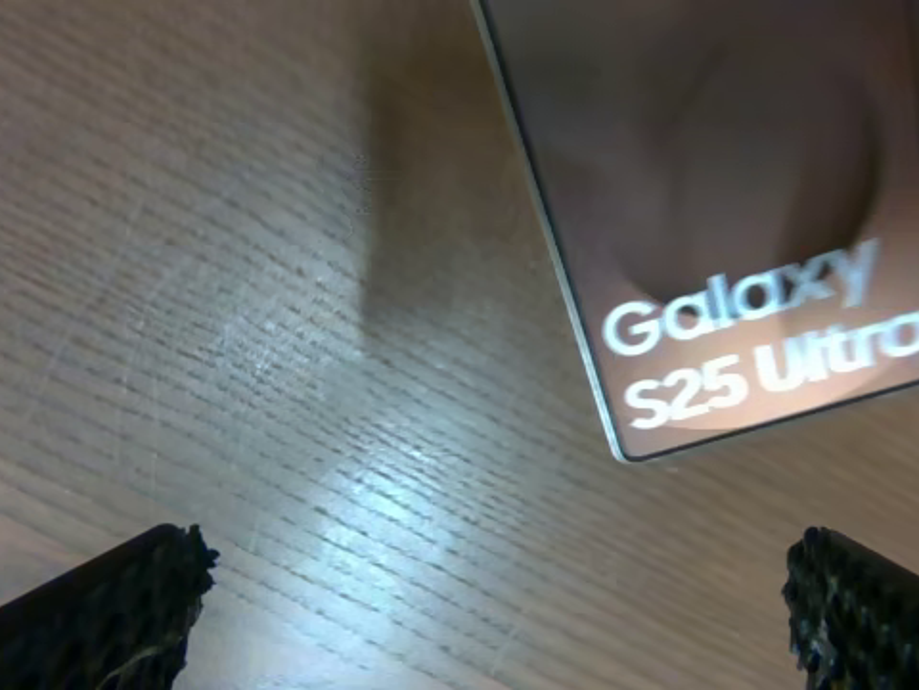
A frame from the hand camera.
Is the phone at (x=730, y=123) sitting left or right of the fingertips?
Right.

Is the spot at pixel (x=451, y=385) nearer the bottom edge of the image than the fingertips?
No.

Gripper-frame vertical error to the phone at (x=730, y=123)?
Up 58 mm.

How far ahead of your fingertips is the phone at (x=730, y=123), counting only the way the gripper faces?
About 57 mm.

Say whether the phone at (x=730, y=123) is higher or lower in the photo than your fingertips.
Higher.

